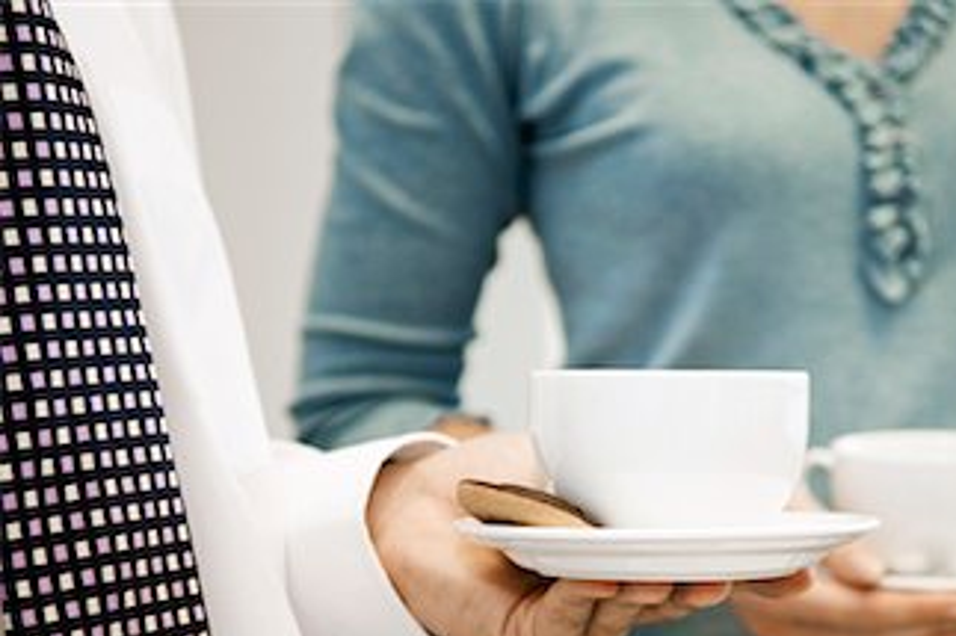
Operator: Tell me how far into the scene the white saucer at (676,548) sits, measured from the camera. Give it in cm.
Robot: 97.1
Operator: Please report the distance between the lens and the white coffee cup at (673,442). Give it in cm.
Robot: 104.3
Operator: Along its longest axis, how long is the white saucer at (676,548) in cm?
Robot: 14.8
